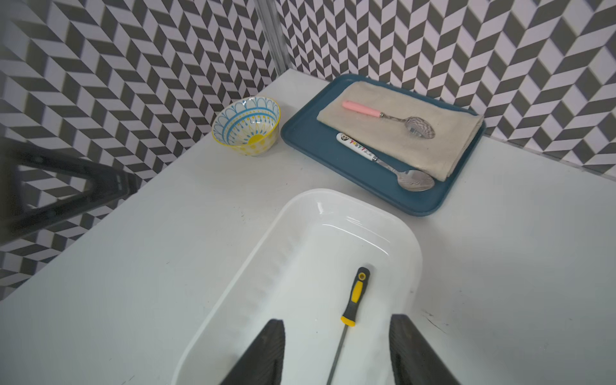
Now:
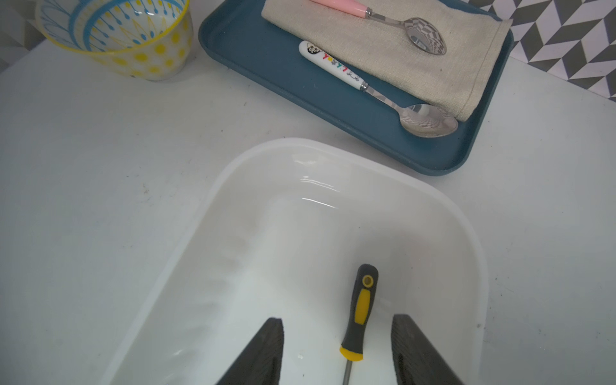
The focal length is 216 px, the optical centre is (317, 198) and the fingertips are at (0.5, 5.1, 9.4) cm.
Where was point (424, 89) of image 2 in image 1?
[414, 161]
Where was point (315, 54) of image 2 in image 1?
[346, 140]
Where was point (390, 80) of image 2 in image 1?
[393, 155]
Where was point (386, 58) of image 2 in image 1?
[389, 142]
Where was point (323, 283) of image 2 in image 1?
[334, 276]
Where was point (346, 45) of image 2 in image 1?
[366, 134]
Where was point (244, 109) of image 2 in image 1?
[300, 172]
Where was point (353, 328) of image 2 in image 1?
[350, 305]
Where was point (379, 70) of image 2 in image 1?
[385, 149]
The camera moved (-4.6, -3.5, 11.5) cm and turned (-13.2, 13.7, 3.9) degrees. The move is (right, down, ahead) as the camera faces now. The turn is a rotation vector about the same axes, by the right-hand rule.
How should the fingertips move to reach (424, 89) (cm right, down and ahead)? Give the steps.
Match in image 1: (414, 161)
Lens distortion: small
With the camera's turn undone = (414, 161) rotated by (13.2, -13.7, -3.9) degrees = (357, 107)
Disparity in x = 357 - 424 = -67 px
Pixels from centre = 357 - 317 = 40 px
Depth = (focal length × move right - pixels from centre × move ahead) / disparity = (216 × (-4.6) - 40 × 11.5) / (-67) = (-993.6 - 460) / (-67) = -1453.6 / (-67) = 21.7 cm
Right of the camera ≈ 10.7 cm
Down from the camera ≈ -10.1 cm
Offset = (right, down, depth) - fingertips = (10.7, -10.1, 21.7) - (0.5, 5.1, 9.4) = (10.2, -15.2, 12.3) cm
Between the fingers? no
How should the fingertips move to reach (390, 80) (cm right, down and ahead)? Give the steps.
Match in image 1: (393, 155)
Lens distortion: small
With the camera's turn undone = (393, 155) rotated by (13.2, -13.7, -3.9) degrees = (337, 100)
Disparity in x = 337 - 390 = -53 px
Pixels from centre = 337 - 317 = 20 px
Depth = (focal length × move right - pixels from centre × move ahead) / disparity = (216 × (-4.6) - 20 × 11.5) / (-53) = (-993.6 - 230) / (-53) = -1223.6 / (-53) = 23.1 cm
Right of the camera ≈ 7.8 cm
Down from the camera ≈ -11.9 cm
Offset = (right, down, depth) - fingertips = (7.8, -11.9, 23.1) - (0.5, 5.1, 9.4) = (7.3, -17.0, 13.7) cm
Between the fingers? no
